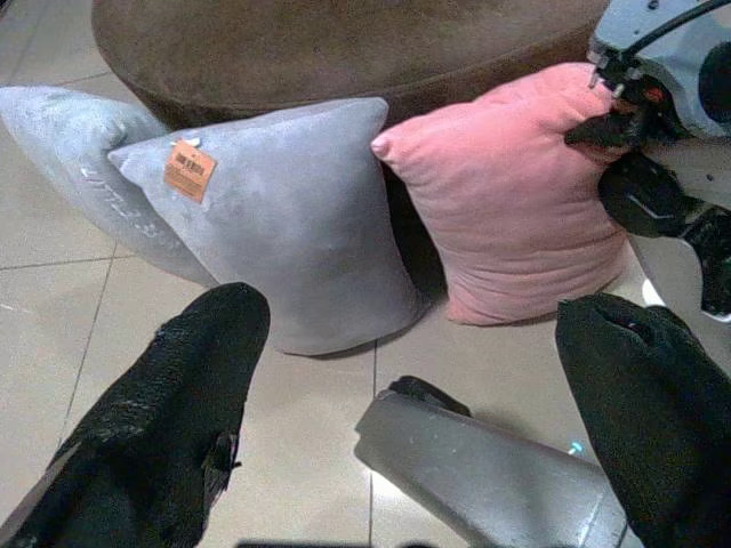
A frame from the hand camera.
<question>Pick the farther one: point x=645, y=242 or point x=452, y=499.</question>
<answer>Point x=645, y=242.</answer>
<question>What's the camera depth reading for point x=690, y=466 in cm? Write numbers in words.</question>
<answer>Six centimetres.</answer>
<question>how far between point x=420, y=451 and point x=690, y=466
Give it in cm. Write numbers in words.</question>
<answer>Twenty-five centimetres.</answer>
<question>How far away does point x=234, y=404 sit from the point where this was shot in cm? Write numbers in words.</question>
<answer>Eight centimetres.</answer>
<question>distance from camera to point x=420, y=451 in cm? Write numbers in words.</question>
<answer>Thirty centimetres.</answer>
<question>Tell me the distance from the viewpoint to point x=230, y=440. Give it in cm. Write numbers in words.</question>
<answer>Eight centimetres.</answer>
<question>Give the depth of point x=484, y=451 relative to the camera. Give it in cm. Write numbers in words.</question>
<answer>Twenty-six centimetres.</answer>
